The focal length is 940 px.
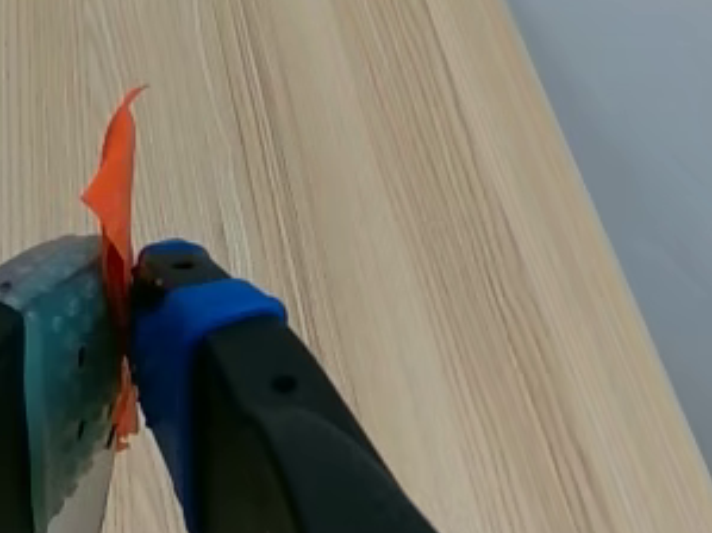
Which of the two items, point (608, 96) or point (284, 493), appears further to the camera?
point (608, 96)

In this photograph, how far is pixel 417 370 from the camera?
49.5 centimetres

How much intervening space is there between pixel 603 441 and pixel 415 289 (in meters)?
0.127

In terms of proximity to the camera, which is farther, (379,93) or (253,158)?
(379,93)

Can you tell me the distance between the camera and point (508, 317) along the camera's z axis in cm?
54.0

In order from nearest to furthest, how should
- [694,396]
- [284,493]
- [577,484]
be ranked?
1. [284,493]
2. [577,484]
3. [694,396]

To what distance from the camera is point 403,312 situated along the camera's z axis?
513mm

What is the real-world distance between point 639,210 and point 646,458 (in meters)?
0.393

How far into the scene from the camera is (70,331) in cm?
11.0

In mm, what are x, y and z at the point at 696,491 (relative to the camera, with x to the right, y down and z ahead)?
(179, 120, 525)

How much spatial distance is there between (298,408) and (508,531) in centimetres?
40.3

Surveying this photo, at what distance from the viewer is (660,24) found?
0.748 metres

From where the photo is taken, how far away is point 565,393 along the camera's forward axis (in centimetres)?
52.7

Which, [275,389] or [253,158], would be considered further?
[253,158]

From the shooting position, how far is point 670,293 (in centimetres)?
92.8

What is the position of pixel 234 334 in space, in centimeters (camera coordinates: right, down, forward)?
(-1.3, 0.7, 10.0)

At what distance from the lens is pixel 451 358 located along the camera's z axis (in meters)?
0.509

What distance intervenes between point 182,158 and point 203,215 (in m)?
0.039

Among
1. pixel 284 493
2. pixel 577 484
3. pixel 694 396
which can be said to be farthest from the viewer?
pixel 694 396

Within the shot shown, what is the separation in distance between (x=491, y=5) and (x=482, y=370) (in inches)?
12.11

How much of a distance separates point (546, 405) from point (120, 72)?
30.1 centimetres

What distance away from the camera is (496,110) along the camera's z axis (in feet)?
2.080

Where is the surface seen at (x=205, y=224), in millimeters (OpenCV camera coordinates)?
(-80, -22, 492)
